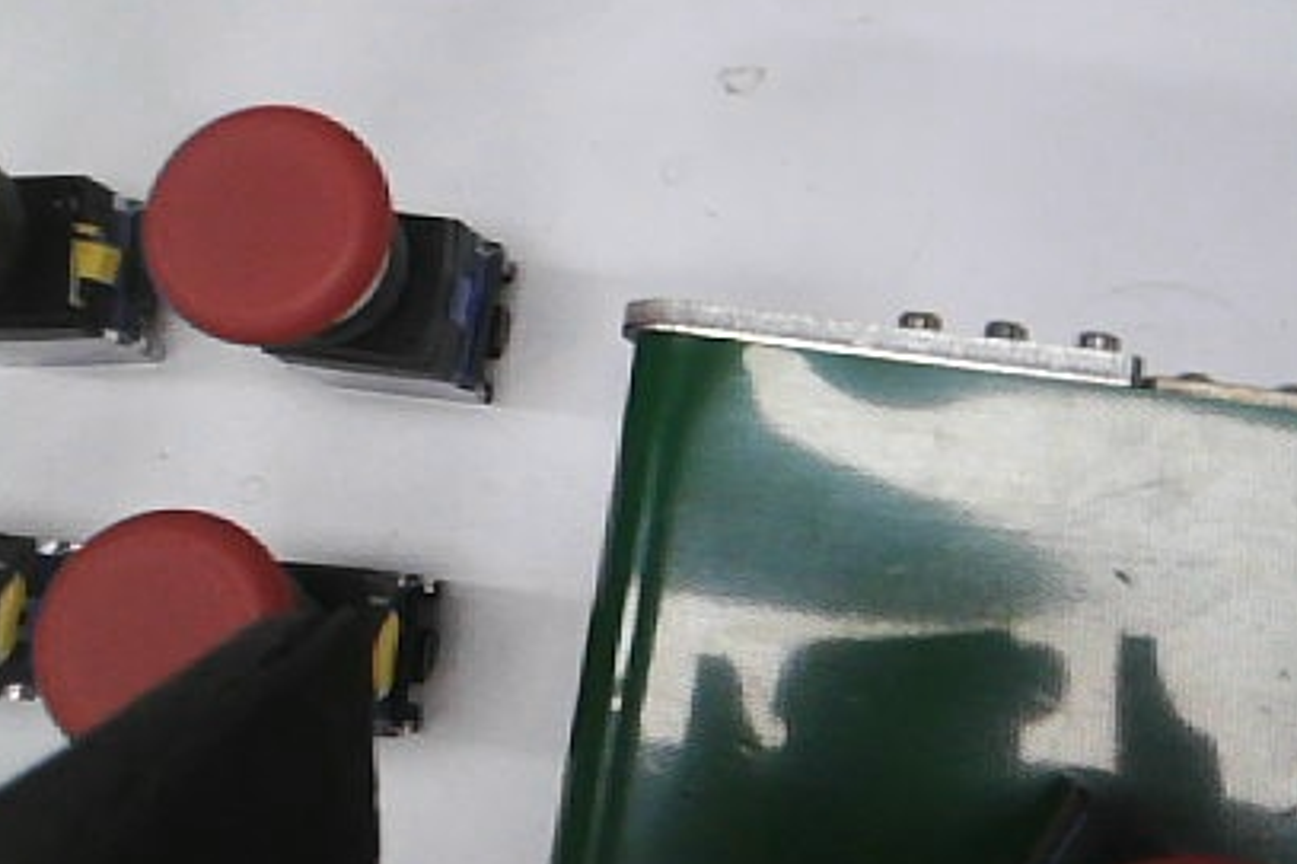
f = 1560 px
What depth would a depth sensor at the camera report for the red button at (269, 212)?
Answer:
In this image, the depth of the red button at (269, 212) is roughly 24.0 cm.
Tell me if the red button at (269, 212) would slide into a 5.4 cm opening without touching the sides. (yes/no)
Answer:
yes
